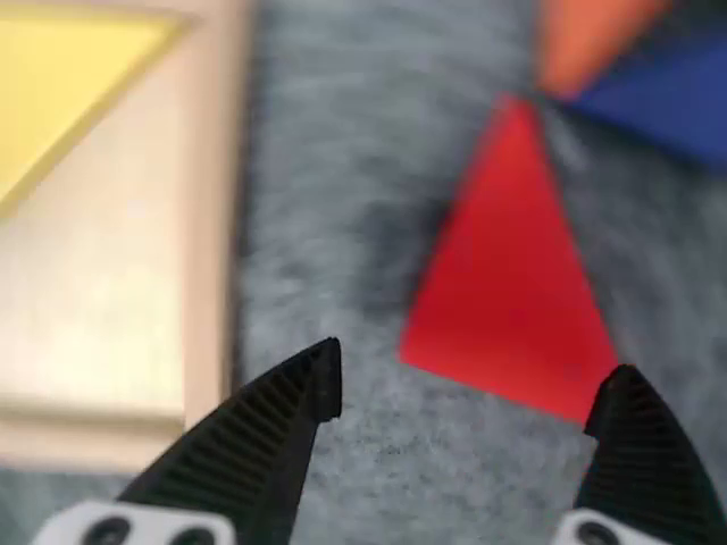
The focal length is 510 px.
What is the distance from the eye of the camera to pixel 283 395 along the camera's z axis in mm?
107

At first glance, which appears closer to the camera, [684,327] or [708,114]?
[708,114]

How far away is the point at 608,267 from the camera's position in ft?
0.42

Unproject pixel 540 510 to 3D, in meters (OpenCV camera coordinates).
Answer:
(0.048, 0.068, 0.148)

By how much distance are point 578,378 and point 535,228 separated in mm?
42

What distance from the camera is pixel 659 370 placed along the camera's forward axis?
13.4cm

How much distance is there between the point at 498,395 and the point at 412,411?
2.4cm

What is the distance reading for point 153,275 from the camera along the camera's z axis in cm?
13.6

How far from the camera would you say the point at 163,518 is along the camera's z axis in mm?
72

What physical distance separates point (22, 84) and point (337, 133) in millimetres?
75

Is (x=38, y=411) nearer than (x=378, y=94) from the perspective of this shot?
No

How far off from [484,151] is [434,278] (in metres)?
0.03

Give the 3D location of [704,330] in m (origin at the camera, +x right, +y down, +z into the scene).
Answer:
(0.084, 0.015, 0.131)

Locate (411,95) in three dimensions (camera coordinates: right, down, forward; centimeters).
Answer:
(0.9, -4.2, 12.1)

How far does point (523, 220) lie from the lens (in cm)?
12.1

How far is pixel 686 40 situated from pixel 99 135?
138 mm

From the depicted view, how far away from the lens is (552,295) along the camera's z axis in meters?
0.13

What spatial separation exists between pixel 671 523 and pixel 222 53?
0.12 metres

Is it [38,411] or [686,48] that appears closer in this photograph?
[686,48]

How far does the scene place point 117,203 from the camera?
0.433ft

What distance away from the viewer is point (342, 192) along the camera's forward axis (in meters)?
0.13

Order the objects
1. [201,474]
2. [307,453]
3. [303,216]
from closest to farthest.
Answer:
[201,474]
[307,453]
[303,216]

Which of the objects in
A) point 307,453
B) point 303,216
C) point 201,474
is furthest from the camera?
point 303,216
